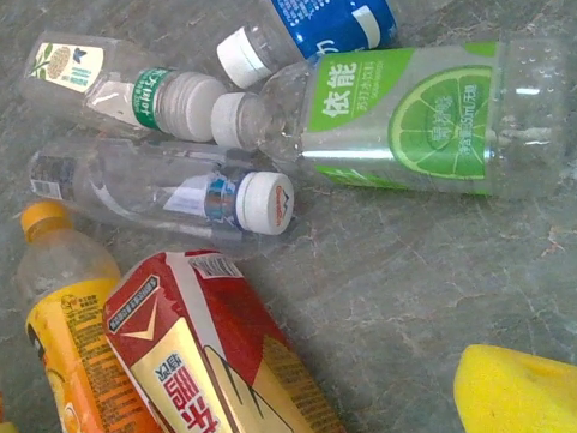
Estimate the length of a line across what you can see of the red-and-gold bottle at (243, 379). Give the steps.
True span ≈ 7.0 cm
Opposite edges: (162, 430), (293, 350)
Span in pixels = √((293 − 162)² + (430 − 350)²) = 153 px
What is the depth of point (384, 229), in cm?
23.8
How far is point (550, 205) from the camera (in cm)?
20.3
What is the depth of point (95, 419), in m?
0.225
